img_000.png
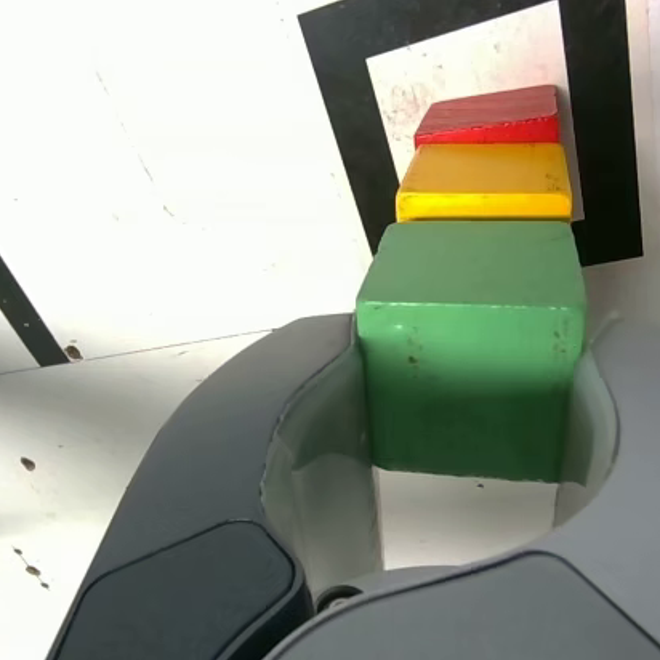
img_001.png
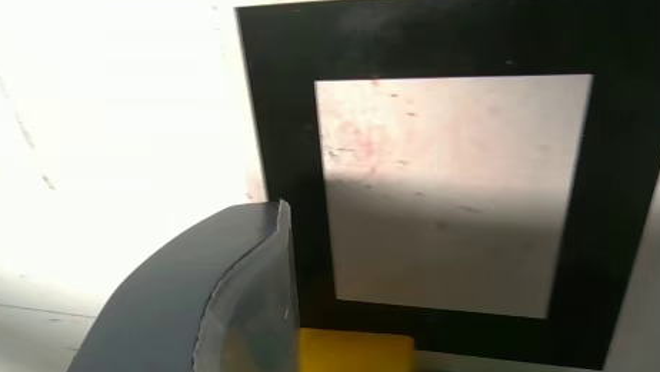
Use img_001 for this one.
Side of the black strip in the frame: right.
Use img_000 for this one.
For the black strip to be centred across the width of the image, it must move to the right.
